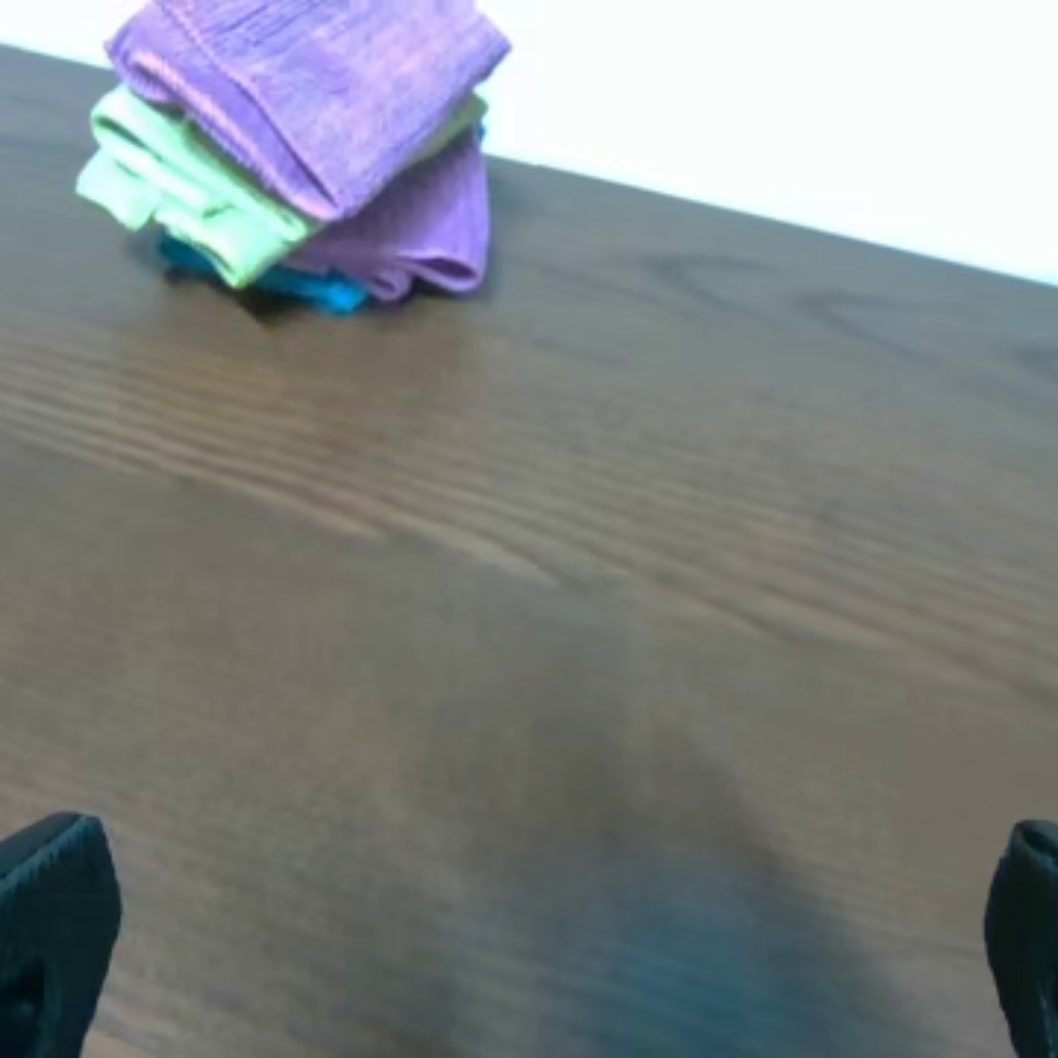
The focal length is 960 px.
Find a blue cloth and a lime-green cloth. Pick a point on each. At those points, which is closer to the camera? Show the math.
Blue cloth: pixel (333, 292), depth ~ 42.4 cm
Lime-green cloth: pixel (163, 177), depth ~ 37.0 cm
Comparison: 37.0 < 42.4
Closer: lime-green cloth
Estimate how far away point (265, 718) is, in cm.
27.0
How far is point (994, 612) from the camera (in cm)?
34.8
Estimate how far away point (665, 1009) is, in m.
0.227
